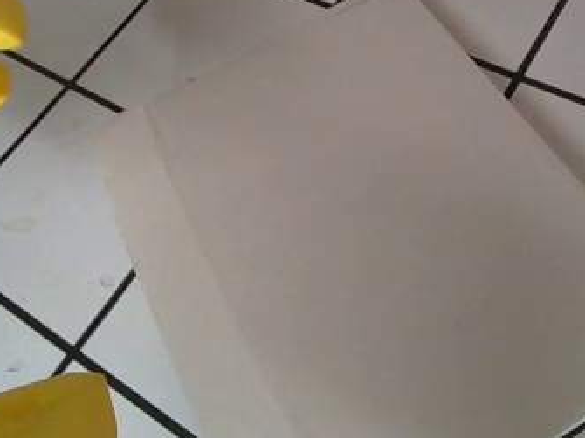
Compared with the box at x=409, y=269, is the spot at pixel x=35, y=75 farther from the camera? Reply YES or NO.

YES

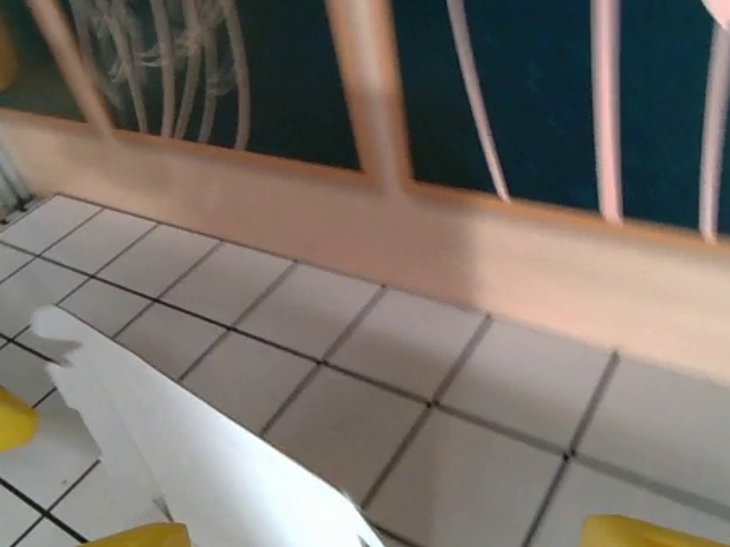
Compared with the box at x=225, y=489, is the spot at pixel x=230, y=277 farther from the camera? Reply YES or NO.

YES

